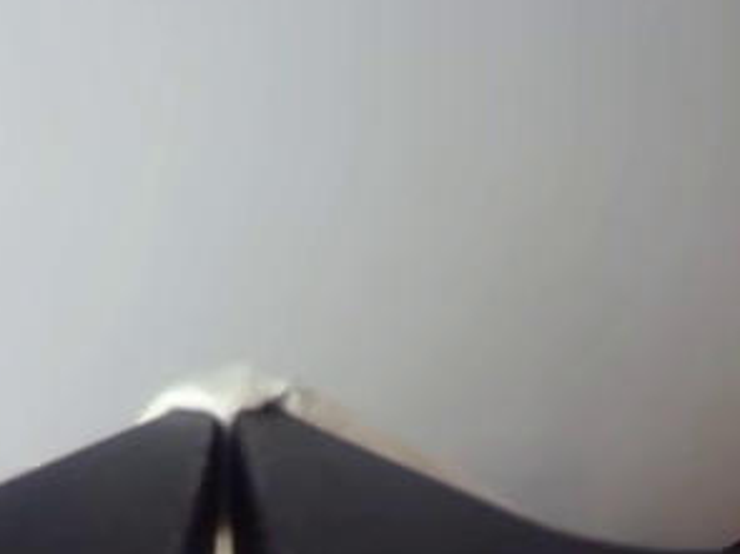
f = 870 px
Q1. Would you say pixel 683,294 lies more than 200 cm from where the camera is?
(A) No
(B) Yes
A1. (A) No

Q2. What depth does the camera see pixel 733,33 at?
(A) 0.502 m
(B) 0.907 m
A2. (B) 0.907 m

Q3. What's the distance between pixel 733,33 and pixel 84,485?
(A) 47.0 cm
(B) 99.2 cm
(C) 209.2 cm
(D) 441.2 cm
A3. (B) 99.2 cm

